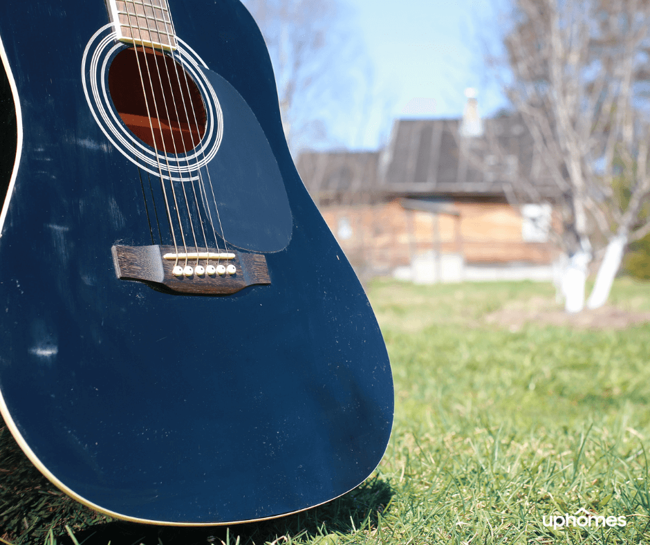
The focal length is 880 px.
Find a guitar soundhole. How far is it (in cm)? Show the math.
Position in the image: (158, 99)
Edge pixels: (118, 53), (196, 146)
Apparent size = sqrt((196 - 118)^2 + (146 - 53)^2) = 121 px
Actual size ≈ 10.6 cm
Distance = focal length * actual size / apparent size = 880 * 10.6 / 121 = 77.1 cm
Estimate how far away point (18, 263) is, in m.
0.714
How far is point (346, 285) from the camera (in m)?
0.764
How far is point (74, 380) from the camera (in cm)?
71.2
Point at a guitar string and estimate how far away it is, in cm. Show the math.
Position in the image: (191, 135)
Edge pixels: (162, 0), (218, 263)
Apparent size = sqrt((218 - 162)^2 + (263 - 0)^2) = 269 px
Actual size ≈ 23.2 cm
Distance = focal length * actual size / apparent size = 880 * 23.2 / 269 = 75.9 cm
